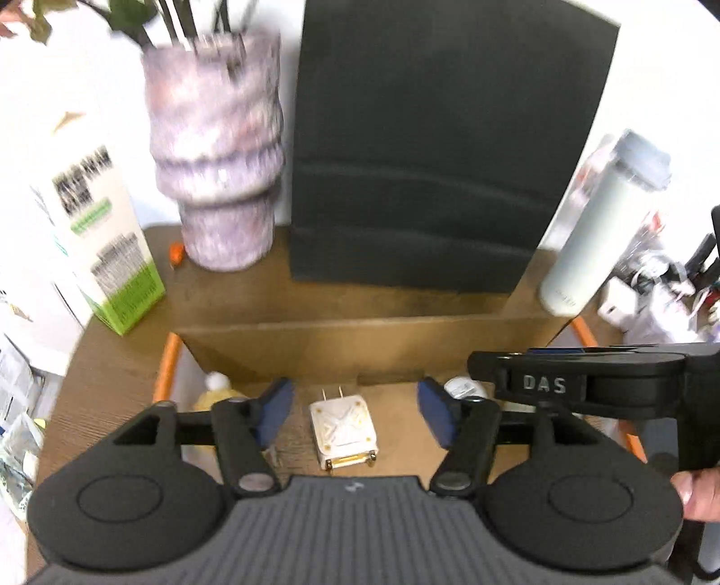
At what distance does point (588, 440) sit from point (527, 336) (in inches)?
8.34

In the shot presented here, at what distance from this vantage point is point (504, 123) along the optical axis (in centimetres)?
22.4

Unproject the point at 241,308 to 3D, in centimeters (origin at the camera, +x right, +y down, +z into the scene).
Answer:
(-11.1, 0.7, 31.2)

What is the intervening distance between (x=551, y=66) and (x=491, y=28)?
5.6 cm

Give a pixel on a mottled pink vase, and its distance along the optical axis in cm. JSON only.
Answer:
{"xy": [216, 149], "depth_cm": 23.0}

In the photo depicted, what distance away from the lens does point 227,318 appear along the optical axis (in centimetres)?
30.1

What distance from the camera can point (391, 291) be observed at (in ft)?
1.15

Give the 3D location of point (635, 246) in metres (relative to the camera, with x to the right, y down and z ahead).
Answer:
(0.426, -0.083, 0.378)

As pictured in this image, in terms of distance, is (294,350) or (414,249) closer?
(294,350)

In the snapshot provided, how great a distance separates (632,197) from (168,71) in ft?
1.32

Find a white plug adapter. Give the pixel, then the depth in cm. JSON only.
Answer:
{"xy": [344, 430], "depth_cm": 21.0}

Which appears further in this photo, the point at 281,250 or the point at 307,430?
the point at 281,250

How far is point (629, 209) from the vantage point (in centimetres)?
23.1

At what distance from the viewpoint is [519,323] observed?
0.25 metres

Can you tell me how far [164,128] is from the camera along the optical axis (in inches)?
8.36

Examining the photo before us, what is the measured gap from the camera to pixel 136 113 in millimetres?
291

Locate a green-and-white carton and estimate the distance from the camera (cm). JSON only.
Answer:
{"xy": [104, 243], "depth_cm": 21.6}

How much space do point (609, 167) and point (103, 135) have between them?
1.413ft

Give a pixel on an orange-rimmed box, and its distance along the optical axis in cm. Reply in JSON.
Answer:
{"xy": [167, 360], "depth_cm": 18.8}

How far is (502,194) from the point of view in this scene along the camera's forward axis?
273 mm

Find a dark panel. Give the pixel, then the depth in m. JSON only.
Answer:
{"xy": [441, 149], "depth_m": 0.248}

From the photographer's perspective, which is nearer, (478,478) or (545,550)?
(545,550)
